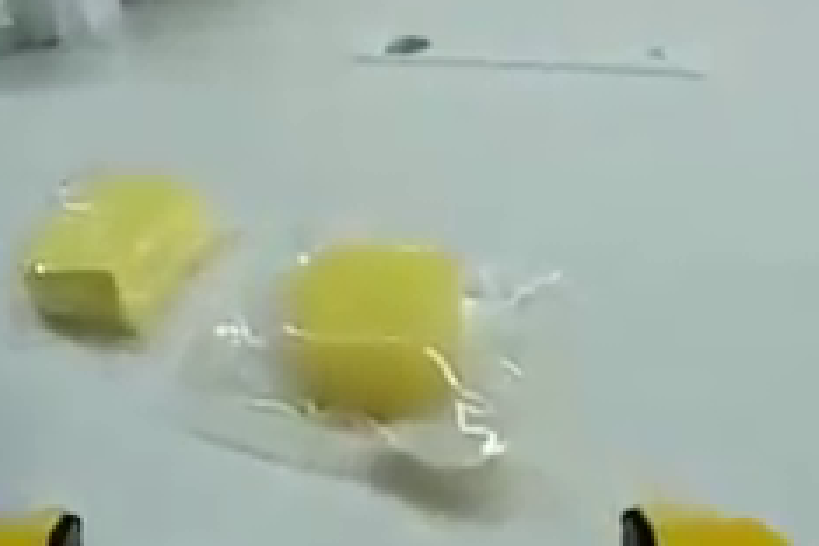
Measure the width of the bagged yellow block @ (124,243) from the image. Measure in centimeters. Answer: That'd be about 10 centimeters.
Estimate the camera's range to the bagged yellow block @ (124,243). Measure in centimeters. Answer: It's about 36 centimeters away.
